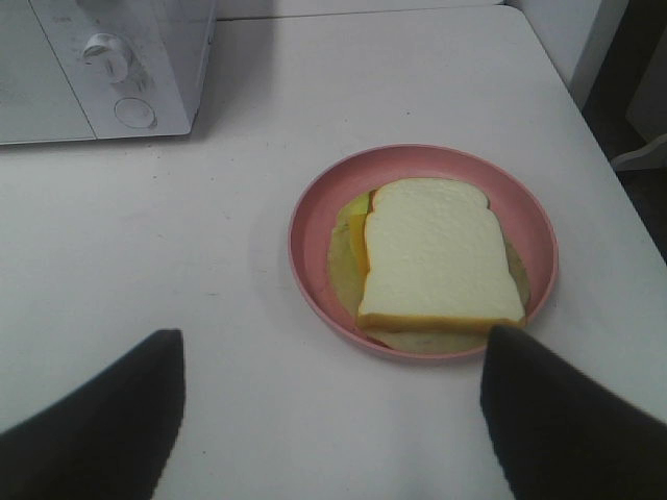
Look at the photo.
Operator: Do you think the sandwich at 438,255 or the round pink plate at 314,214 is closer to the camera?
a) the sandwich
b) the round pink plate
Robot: a)
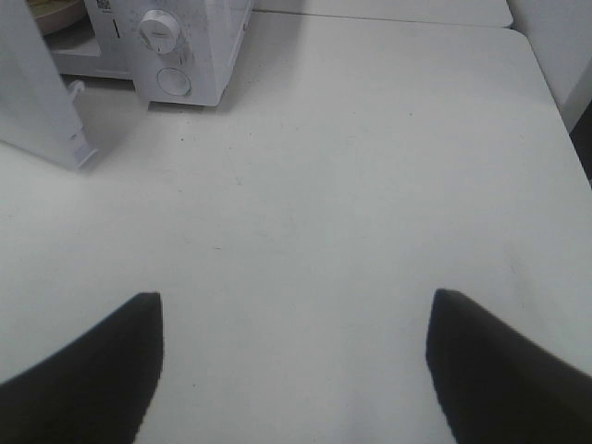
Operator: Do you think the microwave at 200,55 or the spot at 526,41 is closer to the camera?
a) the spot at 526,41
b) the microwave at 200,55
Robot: b)
